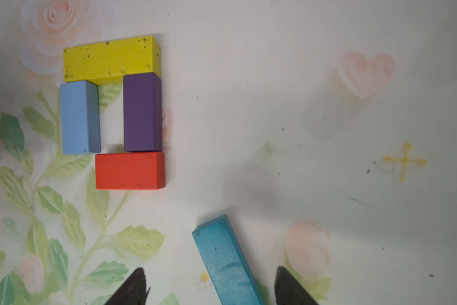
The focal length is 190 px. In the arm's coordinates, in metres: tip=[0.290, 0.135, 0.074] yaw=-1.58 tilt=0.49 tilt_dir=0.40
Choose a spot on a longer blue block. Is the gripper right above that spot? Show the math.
Longer blue block: pixel (230, 271)
Going straight down, the gripper lands at: (224, 234)
Gap right in the picture ≈ 0.004 m
Gap up in the picture ≈ -0.026 m
Picture right, in the arm's axes = (cos(yaw), sin(yaw)) = (cos(-1.58), sin(-1.58)) = (-0.009, -1.000)
Picture up, in the arm's axes = (-sin(yaw), cos(yaw)) = (1.000, -0.009)
Move = gap right × picture right + gap up × picture up = 0.004 × (-0.009, -1.000) + (-0.026) × (1.000, -0.009) = (-0.026, -0.004) m
Goal = tip + move = (0.290, 0.135) + (-0.026, -0.004) = (0.264, 0.131) m
Distance to move = √((-0.026)² + (-0.004)²) = 0.026 m
Lined up (within 0.02 m)? 0.026 ≥ 0.02, so no
